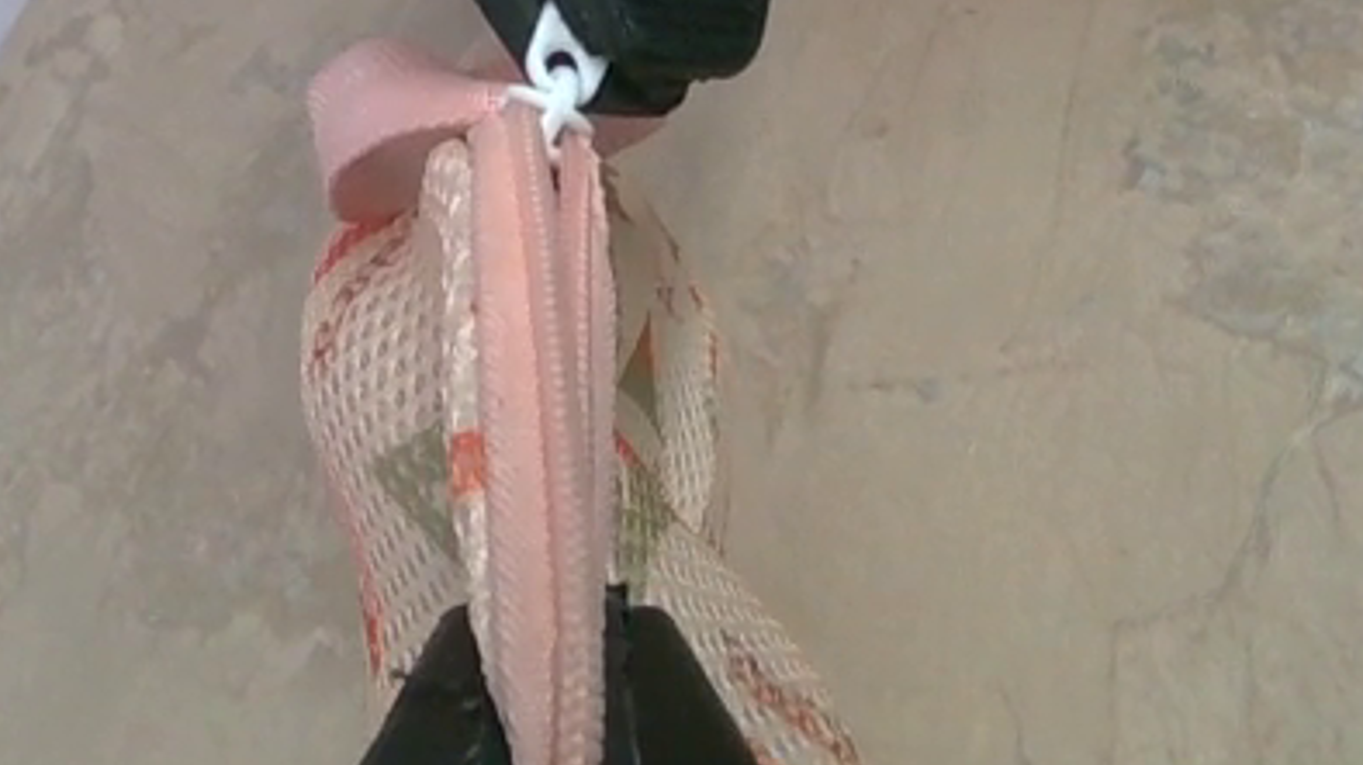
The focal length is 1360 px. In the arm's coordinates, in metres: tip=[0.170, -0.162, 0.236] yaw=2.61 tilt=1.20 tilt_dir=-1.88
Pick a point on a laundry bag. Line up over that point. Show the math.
Laundry bag: pixel (382, 514)
Where the gripper would land: (559, 687)
Offset right in the image ≈ -0.018 m
Offset up in the image ≈ 0.019 m
Image right, in the arm's axes = (cos(yaw), sin(yaw)) = (cos(2.61), sin(2.61)) = (-0.862, 0.507)
Image up, in the arm's axes = (-sin(yaw), cos(yaw)) = (-0.507, -0.862)
Move = offset right · image right + offset up · image up = -0.018 · (-0.862, 0.507) + 0.019 · (-0.507, -0.862) = (0.006, -0.026) m
Target = tip + move = (0.170, -0.162) + (0.006, -0.026) = (0.176, -0.188) m
Distance to move = √(0.006² + (-0.026)²) = 0.027 m
Lined up already (within 0.02 m)? 0.027 ≥ 0.02, so no
